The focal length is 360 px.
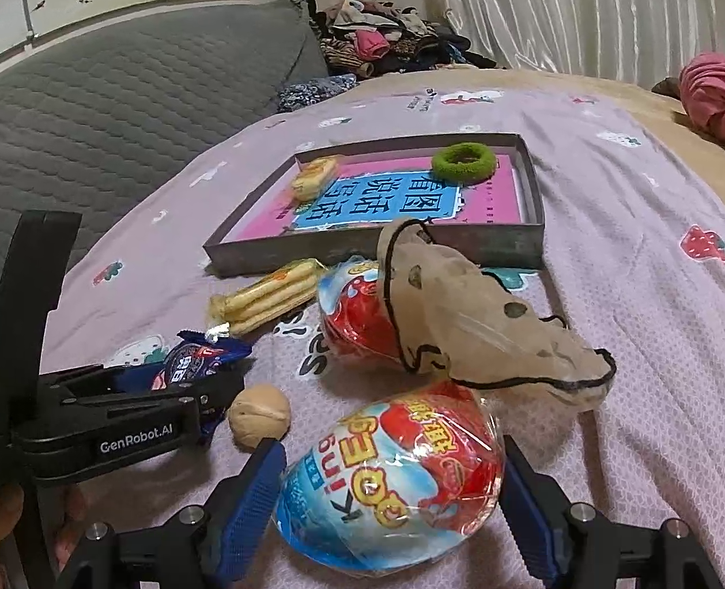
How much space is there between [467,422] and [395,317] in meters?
0.055

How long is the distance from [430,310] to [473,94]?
79.2cm

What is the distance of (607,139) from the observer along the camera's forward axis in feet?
1.297

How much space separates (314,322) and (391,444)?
0.534ft

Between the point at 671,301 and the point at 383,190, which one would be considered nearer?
the point at 671,301

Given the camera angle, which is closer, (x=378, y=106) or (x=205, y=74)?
(x=378, y=106)

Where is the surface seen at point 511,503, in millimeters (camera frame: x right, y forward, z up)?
(41, 78, -56)

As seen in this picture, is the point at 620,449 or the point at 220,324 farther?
the point at 220,324

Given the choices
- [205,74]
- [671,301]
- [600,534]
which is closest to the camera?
[600,534]

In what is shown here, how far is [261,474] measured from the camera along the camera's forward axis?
0.289 ft

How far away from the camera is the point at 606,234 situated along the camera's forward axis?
23.4 cm

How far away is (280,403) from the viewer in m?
0.164

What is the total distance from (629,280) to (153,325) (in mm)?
388

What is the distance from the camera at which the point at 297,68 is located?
1304 millimetres

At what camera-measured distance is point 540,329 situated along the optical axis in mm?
101

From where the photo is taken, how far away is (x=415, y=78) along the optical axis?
121.2 centimetres

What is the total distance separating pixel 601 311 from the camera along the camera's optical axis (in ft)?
0.577

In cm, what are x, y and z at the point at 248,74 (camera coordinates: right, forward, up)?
(-41.4, 104.8, 80.6)

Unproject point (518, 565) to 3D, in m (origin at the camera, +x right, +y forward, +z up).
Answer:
(0.057, 0.093, -0.099)

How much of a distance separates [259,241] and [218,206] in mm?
229

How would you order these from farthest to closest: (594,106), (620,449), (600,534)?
(594,106) → (620,449) → (600,534)

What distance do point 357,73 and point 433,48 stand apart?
1.458 feet

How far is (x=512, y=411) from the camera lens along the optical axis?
0.470ft
